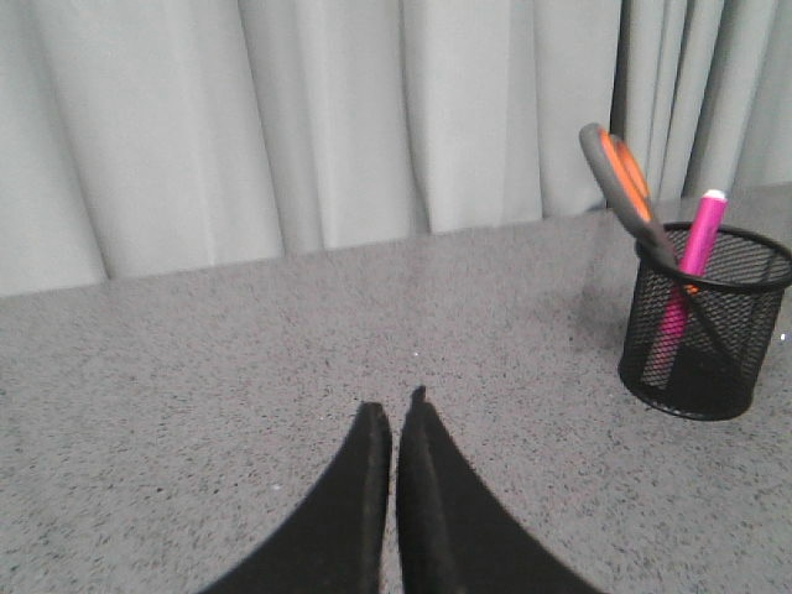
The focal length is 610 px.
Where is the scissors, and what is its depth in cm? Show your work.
Location: (611, 161)
Edge pixels: (592, 123), (662, 262)
Size in pixels = √((662 − 592)² + (262 − 123)²) = 156 px
True size ≈ 9.1 cm
Distance from the camera = focal length × true size ÷ size in pixels = 610 × 9.1 ÷ 156 = 35.6 cm
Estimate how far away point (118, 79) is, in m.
0.51
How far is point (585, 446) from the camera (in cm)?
36.0
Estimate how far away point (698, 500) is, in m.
0.32
